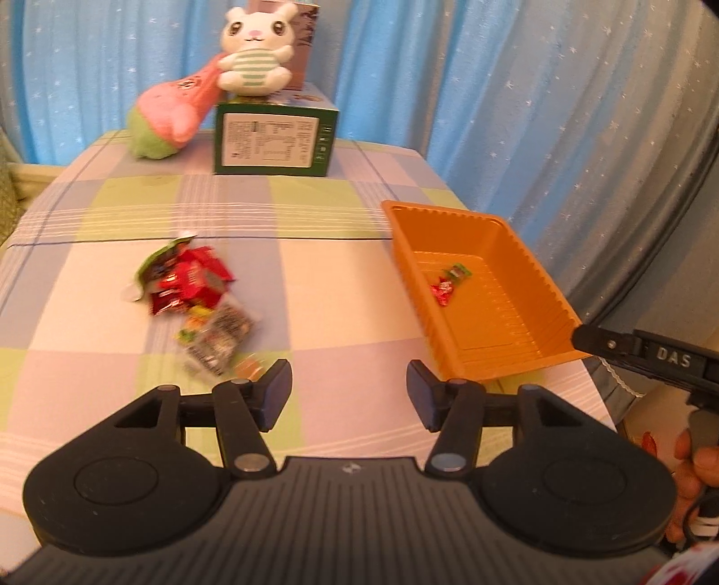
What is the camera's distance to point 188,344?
0.293 m

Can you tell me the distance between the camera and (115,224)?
15.12 inches

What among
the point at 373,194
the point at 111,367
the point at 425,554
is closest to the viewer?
the point at 425,554

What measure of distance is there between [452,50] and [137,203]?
31.30 inches

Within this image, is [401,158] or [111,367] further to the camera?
[401,158]

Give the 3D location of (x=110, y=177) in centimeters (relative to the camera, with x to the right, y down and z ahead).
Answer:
(-42.3, -18.8, 46.0)

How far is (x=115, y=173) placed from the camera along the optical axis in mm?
472

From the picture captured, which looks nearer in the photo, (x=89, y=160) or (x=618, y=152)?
(x=89, y=160)

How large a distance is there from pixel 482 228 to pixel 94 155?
75.7 centimetres

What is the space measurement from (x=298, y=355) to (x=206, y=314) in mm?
102

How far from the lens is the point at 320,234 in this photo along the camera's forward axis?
18.35 inches

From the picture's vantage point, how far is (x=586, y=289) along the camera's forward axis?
1183mm

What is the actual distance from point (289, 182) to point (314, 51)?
0.373 m

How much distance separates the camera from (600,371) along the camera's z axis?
101.0 centimetres

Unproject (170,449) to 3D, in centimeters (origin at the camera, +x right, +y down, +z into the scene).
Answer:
(-3.9, 3.5, 5.8)

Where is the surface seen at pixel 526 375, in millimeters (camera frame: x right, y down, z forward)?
(213, 110, 357)

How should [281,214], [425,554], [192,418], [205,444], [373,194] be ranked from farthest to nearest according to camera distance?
[373,194] → [281,214] → [205,444] → [192,418] → [425,554]

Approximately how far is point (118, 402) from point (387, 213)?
372 mm

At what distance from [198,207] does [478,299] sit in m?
0.421

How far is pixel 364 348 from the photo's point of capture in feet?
1.132

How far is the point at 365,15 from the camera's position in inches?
24.13

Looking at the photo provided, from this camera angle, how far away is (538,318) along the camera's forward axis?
0.400 meters

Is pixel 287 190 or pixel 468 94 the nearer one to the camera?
pixel 287 190
